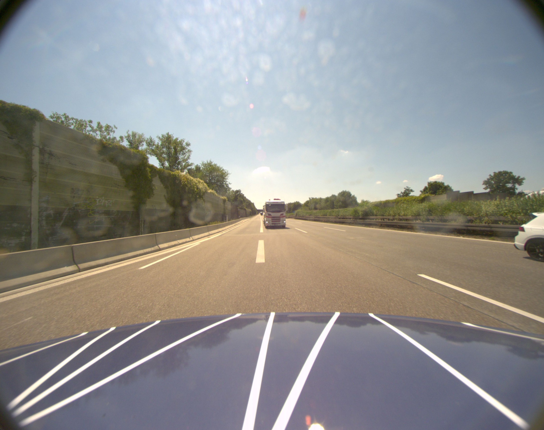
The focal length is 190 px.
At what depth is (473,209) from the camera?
1091cm

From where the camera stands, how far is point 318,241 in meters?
11.4

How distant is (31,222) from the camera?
621 cm

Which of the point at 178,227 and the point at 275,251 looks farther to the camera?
the point at 178,227

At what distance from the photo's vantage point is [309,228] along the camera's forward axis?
21.1 metres

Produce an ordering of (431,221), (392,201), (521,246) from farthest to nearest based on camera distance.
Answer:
(392,201), (431,221), (521,246)

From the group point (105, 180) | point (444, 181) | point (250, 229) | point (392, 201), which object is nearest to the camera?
point (105, 180)

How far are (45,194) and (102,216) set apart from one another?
6.48 ft

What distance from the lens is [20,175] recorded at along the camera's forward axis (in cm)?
599

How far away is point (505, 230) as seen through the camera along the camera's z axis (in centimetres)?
611

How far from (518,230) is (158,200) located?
1602cm

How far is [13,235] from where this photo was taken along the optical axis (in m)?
5.84

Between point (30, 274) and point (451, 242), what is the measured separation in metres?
13.8

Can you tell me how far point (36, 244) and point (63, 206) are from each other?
1.49 m

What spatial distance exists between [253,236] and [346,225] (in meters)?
15.2

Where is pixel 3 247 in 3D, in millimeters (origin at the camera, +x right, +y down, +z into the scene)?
(-7949, 876, 5631)

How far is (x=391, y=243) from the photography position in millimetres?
9928

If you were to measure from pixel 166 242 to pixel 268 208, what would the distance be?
15.3 metres

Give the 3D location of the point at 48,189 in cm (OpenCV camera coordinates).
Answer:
(-779, -97, 663)

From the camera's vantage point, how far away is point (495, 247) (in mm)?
6344

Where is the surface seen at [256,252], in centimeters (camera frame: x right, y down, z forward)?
(-77, 162, 888)

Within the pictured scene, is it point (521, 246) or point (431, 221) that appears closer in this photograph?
point (521, 246)

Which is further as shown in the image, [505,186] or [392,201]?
[392,201]
